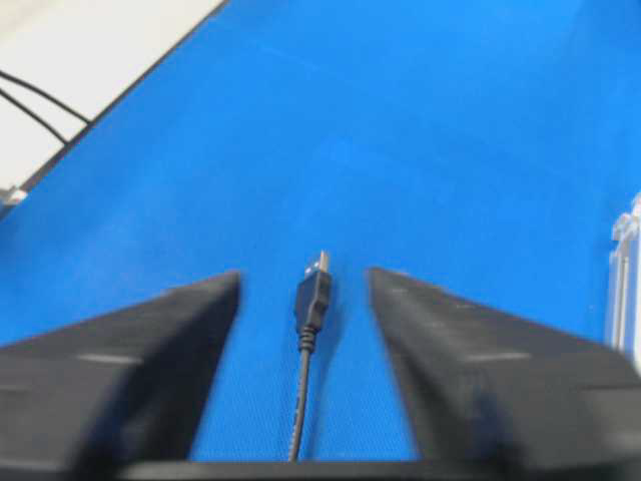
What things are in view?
A black cable with a connector, two dark gripper fingers, thin black wires at the upper left, and part of a whitish object at the right edge.
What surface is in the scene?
It is a plain, bright blue surface with a white area beyond it at the upper left.
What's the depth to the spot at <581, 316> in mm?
294 millimeters, roughly.
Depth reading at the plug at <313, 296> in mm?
About 265 millimeters from the camera.
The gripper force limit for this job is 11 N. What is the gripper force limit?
11 N
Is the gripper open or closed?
The gripper is open, with a gap between its two dark fingers.
